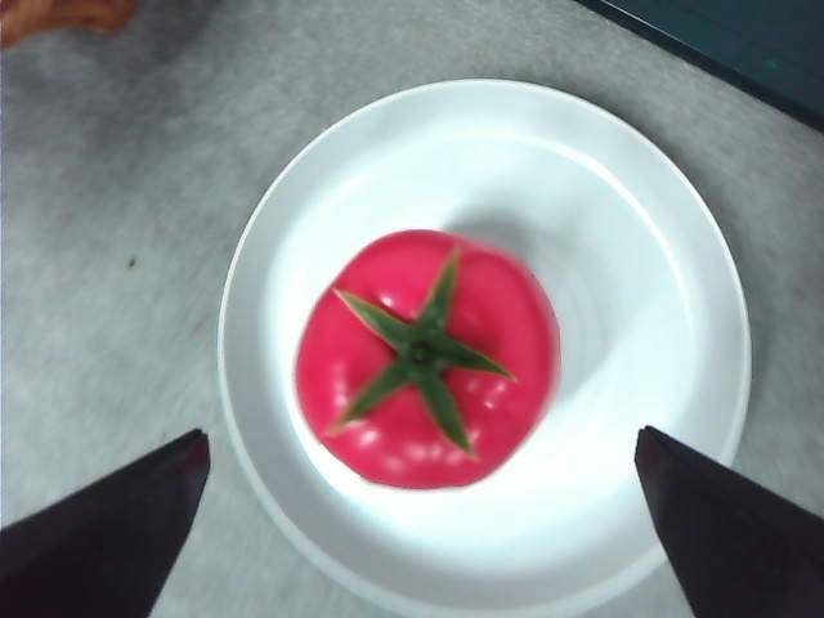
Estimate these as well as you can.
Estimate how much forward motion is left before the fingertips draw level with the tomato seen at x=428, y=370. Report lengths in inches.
It's 1.1 in.
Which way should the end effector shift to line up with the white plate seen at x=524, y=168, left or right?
That's right.
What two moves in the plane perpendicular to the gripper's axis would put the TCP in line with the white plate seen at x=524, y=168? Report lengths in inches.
It's 1.5 in right and 1.7 in up in the gripper's frame.
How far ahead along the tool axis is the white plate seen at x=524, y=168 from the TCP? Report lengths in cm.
Looks like 11.3 cm.
